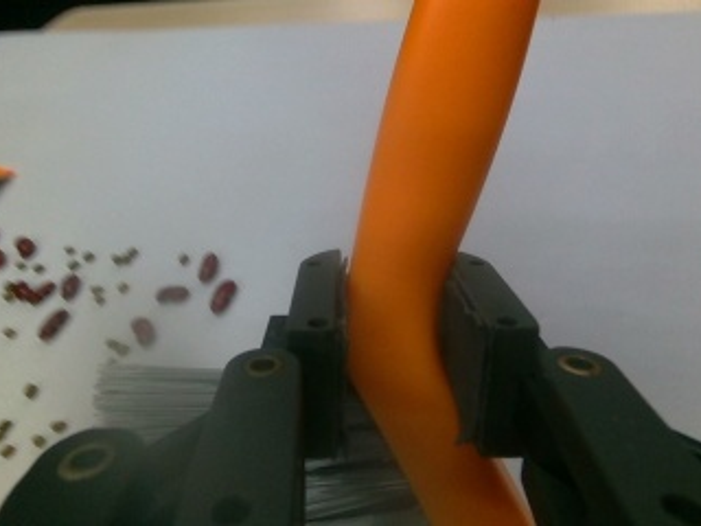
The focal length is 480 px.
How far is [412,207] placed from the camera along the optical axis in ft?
0.270

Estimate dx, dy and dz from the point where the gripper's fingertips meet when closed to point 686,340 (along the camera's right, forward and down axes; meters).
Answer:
(0.104, 0.046, 0.020)

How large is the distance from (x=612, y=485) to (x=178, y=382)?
176mm

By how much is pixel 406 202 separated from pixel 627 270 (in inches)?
5.34

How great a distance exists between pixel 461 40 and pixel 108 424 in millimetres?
189

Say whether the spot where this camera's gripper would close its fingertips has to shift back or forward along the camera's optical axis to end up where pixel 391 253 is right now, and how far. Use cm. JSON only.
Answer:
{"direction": "back", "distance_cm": 2.7}

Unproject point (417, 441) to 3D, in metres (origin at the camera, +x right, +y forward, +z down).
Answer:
(0.012, 0.088, 0.033)

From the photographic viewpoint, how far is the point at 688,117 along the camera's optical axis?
218 mm

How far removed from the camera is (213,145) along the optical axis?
0.966ft

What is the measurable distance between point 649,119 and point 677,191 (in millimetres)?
48

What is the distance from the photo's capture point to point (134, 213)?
27.1 centimetres

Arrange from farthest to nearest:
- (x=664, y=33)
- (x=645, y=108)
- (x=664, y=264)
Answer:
1. (x=664, y=33)
2. (x=645, y=108)
3. (x=664, y=264)

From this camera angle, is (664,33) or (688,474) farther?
(664,33)

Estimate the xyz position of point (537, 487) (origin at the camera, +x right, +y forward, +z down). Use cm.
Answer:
(2.7, 6.9, 3.2)

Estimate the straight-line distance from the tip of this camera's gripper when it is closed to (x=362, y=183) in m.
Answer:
0.138

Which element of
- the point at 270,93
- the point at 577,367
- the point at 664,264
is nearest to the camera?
the point at 577,367

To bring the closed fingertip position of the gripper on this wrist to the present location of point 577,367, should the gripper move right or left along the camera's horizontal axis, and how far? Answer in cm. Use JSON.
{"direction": "right", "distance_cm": 2.5}

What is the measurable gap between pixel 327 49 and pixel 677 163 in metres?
0.232

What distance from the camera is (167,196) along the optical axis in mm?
274

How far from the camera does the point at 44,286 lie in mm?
247

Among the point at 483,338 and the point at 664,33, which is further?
the point at 664,33

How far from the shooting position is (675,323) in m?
0.162

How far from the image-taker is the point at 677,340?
159 millimetres

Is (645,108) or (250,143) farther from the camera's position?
(250,143)

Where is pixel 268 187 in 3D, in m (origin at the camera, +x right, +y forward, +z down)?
(-0.044, 0.257, -0.041)

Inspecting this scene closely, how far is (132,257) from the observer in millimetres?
247

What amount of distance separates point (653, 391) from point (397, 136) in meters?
0.128
